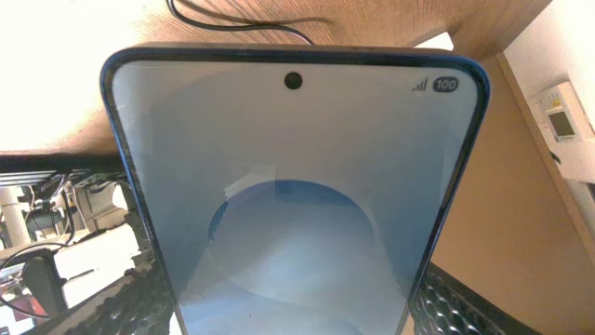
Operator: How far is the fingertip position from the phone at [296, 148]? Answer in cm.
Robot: 4.7
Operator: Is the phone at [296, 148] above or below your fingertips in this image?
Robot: above
